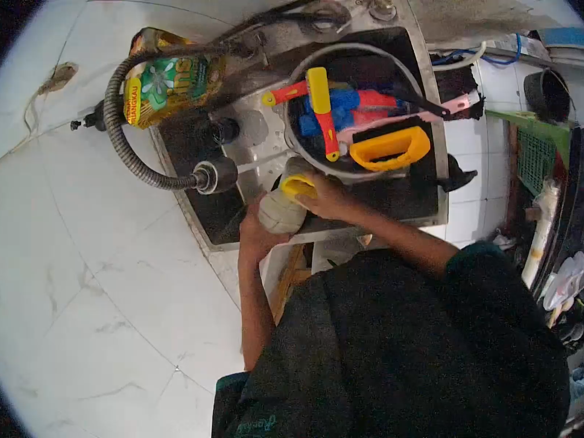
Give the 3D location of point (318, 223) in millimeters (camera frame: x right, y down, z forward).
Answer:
(61, 10, 511)

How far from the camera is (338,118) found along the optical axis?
0.327 metres

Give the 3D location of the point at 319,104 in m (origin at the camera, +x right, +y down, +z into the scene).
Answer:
(0.038, -0.166, 0.293)

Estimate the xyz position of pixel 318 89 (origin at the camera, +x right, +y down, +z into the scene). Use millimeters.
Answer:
(35, -185, 280)

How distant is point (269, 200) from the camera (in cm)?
48.5

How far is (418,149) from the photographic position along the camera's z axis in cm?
24.6

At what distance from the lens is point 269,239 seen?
0.432 m

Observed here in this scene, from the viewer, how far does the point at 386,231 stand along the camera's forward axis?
0.355 meters

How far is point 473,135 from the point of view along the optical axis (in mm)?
826

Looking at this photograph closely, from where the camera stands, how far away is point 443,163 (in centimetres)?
32.1

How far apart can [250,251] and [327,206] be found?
16.6 cm

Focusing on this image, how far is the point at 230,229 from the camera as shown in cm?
61.9

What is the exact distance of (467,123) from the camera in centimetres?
80.1

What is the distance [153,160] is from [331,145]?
447mm
